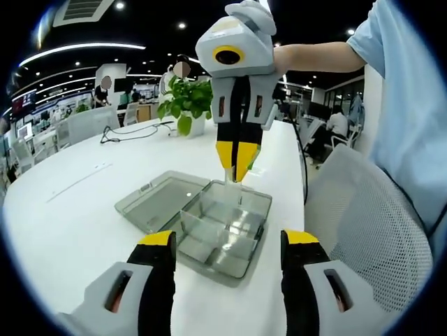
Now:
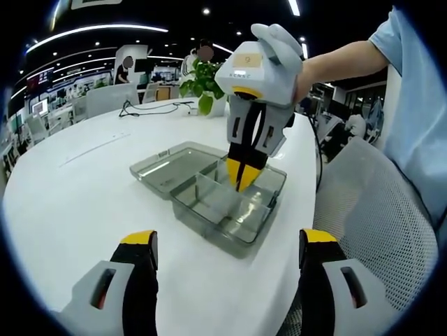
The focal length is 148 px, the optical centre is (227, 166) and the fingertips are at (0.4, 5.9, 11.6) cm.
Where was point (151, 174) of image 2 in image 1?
[136, 210]
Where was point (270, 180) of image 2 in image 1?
[256, 205]
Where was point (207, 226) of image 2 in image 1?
[196, 264]
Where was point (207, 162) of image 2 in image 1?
[189, 195]
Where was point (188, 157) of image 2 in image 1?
[170, 188]
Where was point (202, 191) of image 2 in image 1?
[188, 225]
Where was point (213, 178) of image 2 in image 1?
[197, 212]
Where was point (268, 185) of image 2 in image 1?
[254, 210]
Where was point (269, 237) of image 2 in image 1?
[261, 264]
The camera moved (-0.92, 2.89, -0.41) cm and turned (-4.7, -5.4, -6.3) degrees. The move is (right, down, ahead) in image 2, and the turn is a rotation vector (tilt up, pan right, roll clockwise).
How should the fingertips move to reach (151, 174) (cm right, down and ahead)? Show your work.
Match in image 1: (136, 210)
Lens distortion: too large to triangulate
Depth ≈ 22.6 cm
Right of the camera ≈ -12.9 cm
Down from the camera ≈ 1.3 cm
Offset = (right, down, depth) - fingertips = (-12.9, 1.3, 22.6) - (0.4, 5.9, 11.6) = (-13.3, -4.6, 11.0) cm
Is that point where the fingertips would close? no
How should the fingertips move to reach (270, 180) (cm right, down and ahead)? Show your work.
Match in image 1: (256, 205)
Lens distortion: small
Without the rotation = (256, 205) rotated by (4.7, 5.4, 6.3) degrees = (266, 197)
Shift in y = 197 - 180 = 17 px
Pixels from centre = 197 - 166 = 31 px
Depth = (focal length * move down - pixels from centre * move ahead) / shift = (148 * 2.89 - 31 * (-0.41)) / 17 = (427.72 - (-12.71)) / 17 = 440.43 / 17 = 25.9 cm
Right of the camera ≈ 7.9 cm
Down from the camera ≈ 2.4 cm
Offset = (right, down, depth) - fingertips = (7.9, 2.4, 25.9) - (0.4, 5.9, 11.6) = (7.5, -3.5, 14.3) cm
Is that point where the fingertips would close? no
